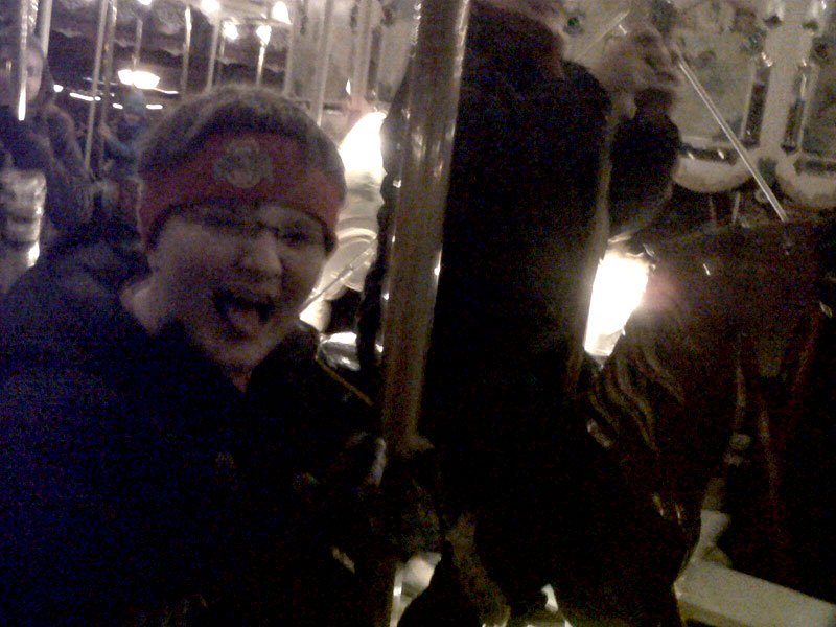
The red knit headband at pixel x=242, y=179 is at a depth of 1022 millimeters.
